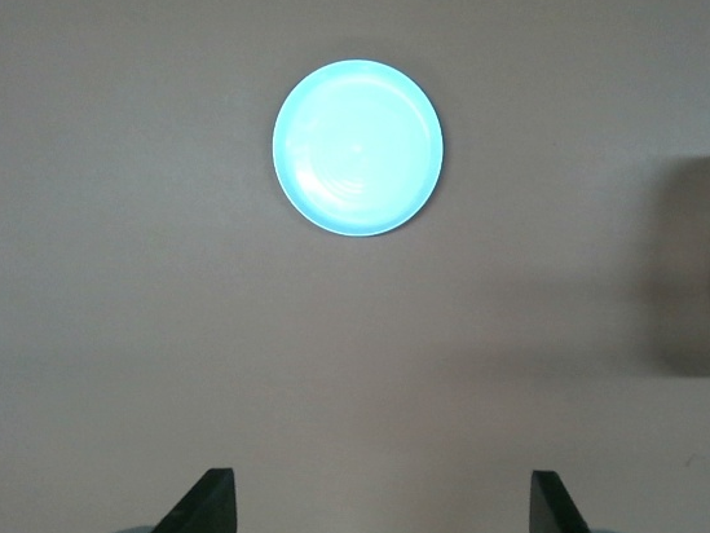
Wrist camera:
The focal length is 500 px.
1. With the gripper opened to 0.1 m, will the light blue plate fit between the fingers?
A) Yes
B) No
B) No
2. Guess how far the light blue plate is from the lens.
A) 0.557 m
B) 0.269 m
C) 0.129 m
A) 0.557 m
